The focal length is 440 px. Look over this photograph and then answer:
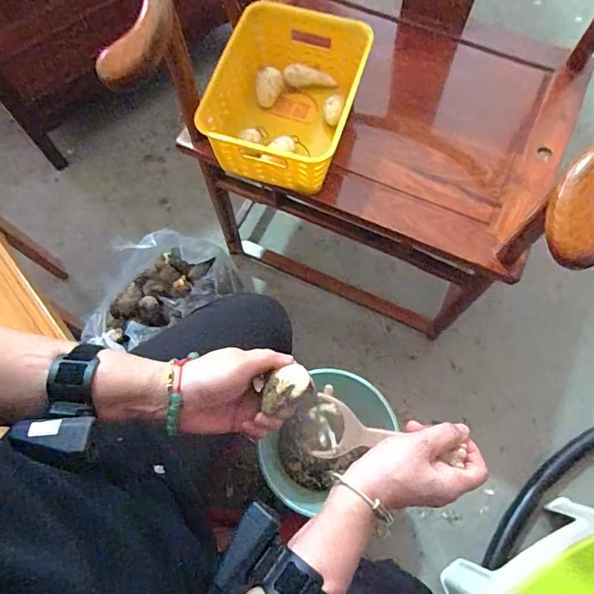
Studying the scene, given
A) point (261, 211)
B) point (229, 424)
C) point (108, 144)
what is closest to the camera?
point (229, 424)

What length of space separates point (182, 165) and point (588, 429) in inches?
44.79

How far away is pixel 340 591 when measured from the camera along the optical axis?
1.076 feet

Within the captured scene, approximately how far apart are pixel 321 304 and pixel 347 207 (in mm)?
375

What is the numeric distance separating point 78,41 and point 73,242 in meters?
0.430

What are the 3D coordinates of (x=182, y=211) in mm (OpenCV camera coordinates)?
(-291, -213, 1141)

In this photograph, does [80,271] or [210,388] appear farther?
[80,271]

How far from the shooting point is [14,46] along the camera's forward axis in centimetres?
91.5

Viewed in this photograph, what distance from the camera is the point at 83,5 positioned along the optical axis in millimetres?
897

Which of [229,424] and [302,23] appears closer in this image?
[229,424]

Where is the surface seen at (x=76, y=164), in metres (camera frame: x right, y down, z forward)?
(-0.583, -0.346, 1.193)

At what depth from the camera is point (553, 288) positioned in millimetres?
1145

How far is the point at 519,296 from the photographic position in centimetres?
112.3

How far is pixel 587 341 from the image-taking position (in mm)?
1067

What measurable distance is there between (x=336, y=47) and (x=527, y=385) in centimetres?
80.9

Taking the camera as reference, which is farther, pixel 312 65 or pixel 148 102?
pixel 148 102

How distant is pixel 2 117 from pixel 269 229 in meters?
0.812

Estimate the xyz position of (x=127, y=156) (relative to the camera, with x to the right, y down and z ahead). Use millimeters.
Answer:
(-448, -367, 1195)

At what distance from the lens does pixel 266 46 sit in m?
0.715

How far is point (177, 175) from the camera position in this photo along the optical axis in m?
1.165

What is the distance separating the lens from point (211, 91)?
25.77 inches

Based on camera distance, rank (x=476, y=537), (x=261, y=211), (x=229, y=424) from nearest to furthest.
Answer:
(x=229, y=424) → (x=476, y=537) → (x=261, y=211)

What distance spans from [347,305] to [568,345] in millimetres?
541
